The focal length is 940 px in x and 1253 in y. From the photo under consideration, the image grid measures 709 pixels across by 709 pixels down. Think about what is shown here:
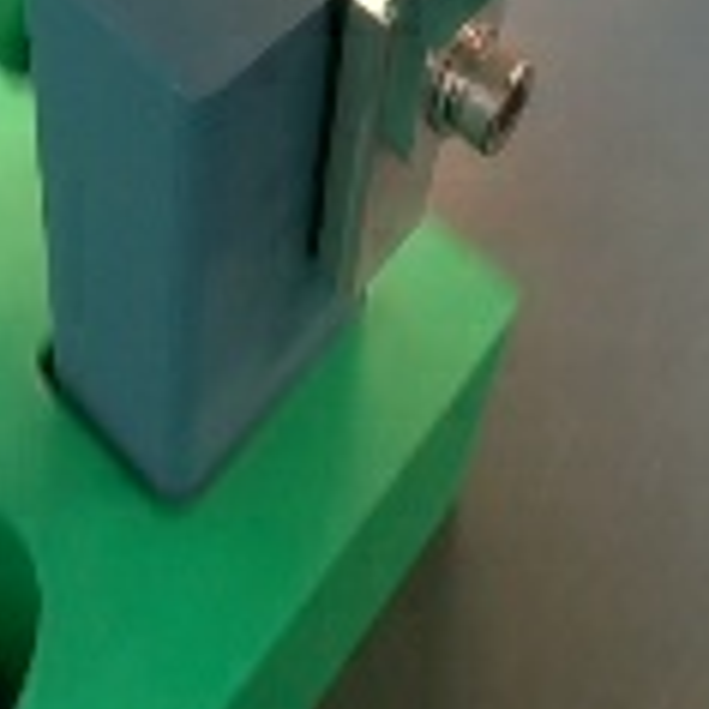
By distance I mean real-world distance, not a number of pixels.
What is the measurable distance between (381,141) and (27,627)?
0.275ft

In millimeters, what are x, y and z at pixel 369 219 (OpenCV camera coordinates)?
(2, -14, 129)

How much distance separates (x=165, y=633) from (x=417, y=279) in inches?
2.72

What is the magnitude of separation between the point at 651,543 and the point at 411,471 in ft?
0.255

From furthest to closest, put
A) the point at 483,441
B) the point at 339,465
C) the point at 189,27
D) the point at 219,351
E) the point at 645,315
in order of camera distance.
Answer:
the point at 645,315
the point at 483,441
the point at 339,465
the point at 219,351
the point at 189,27

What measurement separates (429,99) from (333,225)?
1.9 cm

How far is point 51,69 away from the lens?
0.113 meters

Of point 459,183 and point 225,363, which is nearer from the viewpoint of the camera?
point 225,363

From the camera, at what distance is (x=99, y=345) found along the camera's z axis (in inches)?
5.27

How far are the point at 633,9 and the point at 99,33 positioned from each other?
0.808 ft

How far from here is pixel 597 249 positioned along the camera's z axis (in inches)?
10.15

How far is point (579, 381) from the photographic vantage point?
0.235 metres

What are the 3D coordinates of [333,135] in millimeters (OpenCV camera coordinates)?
(-3, -21, 123)

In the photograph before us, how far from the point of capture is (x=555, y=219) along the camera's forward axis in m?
0.261

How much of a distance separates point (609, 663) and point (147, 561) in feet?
0.345

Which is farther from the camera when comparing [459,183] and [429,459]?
[459,183]

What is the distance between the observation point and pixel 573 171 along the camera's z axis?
27.2 centimetres

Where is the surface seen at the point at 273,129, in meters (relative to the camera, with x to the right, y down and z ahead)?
(-0.010, -0.021, 0.115)

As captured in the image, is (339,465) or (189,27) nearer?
(189,27)

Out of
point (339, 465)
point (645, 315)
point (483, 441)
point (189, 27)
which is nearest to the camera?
point (189, 27)

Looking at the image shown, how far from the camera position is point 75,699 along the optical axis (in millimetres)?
127

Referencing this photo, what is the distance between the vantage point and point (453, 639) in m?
0.196

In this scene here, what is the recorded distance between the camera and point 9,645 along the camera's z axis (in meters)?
0.160
